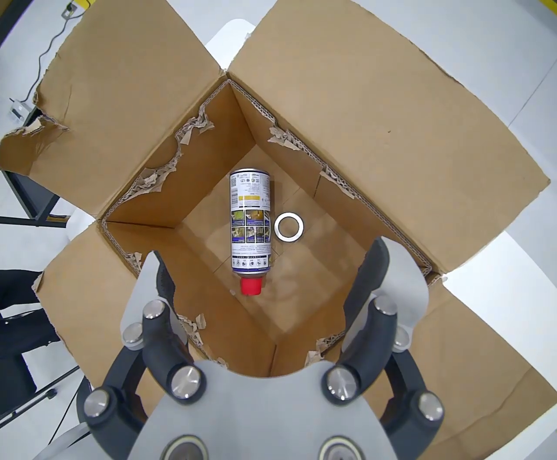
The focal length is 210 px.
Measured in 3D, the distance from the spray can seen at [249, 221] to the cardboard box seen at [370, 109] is 21 centimetres.
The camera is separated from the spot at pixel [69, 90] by 19 centimetres.
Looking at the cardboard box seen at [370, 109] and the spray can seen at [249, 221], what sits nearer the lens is the cardboard box.
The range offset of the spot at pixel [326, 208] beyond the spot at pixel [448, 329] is 16 centimetres.
